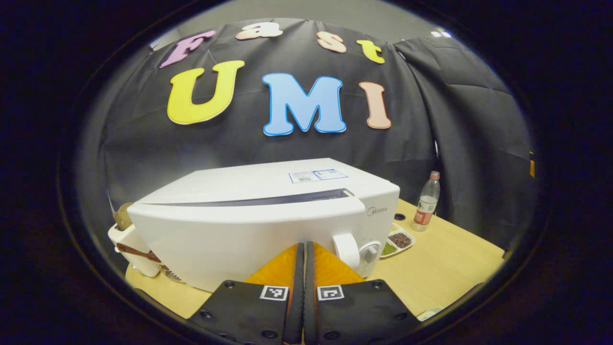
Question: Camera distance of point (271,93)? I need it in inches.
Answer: 20.9in

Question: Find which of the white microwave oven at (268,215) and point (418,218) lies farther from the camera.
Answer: point (418,218)

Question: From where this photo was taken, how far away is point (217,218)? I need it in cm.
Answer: 12.4cm

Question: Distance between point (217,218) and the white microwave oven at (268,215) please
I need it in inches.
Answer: 2.0in

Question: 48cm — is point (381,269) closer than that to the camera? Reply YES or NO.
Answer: YES

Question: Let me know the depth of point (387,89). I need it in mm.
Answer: 697mm

